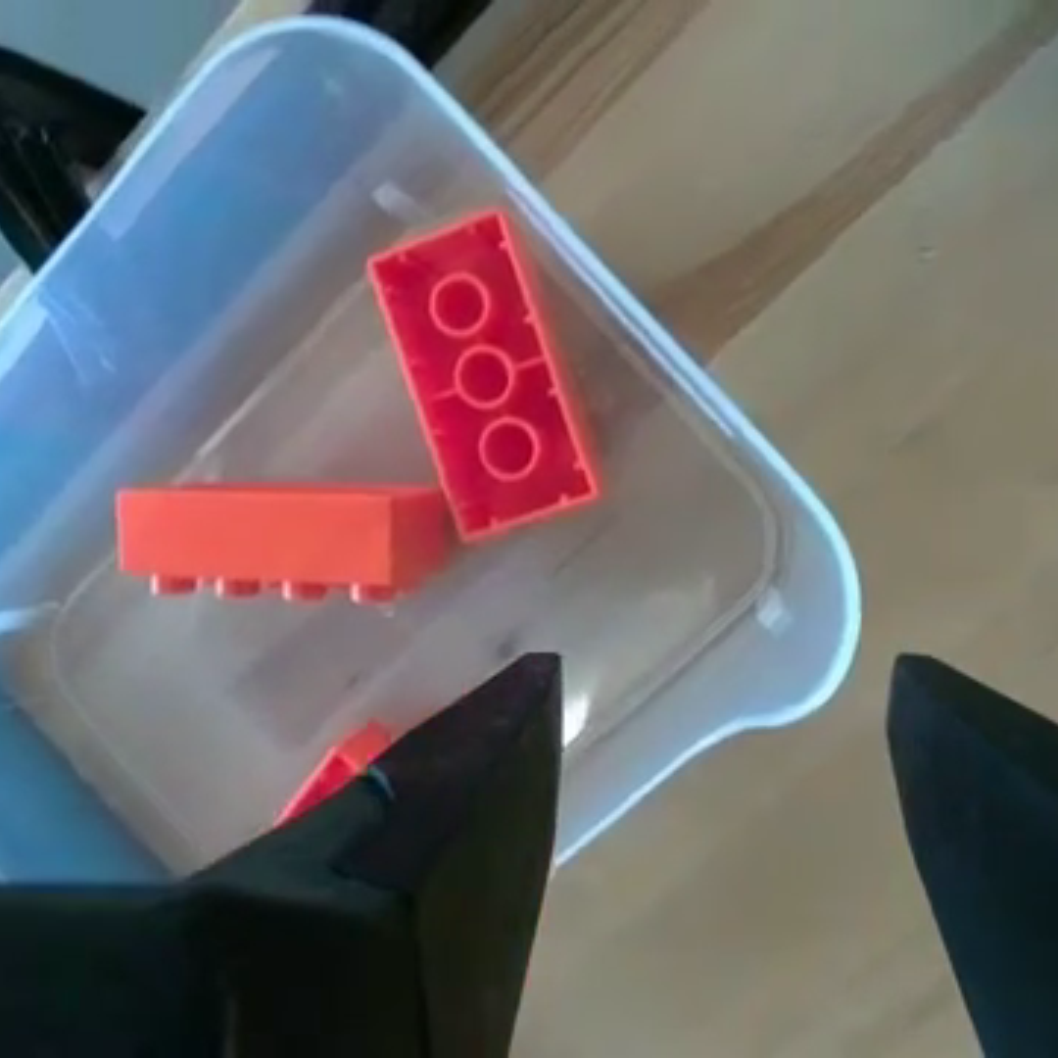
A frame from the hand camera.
Let me know the depth of the red block at (489, 383).
As far as I can tell, the red block at (489, 383) is 208 mm from the camera.
gripper aperture needed for the orange rectangular plastic brick at (307, 542)?
Side to side, the width of the orange rectangular plastic brick at (307, 542) is about 24 mm.
How long does the orange rectangular plastic brick at (307, 542) measure from end to end?
Taking its longest dimension, the orange rectangular plastic brick at (307, 542) measures about 72 mm.
How far off is the orange rectangular plastic brick at (307, 542) from whoever took this picture?
The range from the camera to the orange rectangular plastic brick at (307, 542) is 201 mm.
Estimate the true distance between the red block at (489, 383) and the orange rectangular plastic brick at (307, 542).
The straight-line distance between the red block at (489, 383) and the orange rectangular plastic brick at (307, 542) is 51 mm.
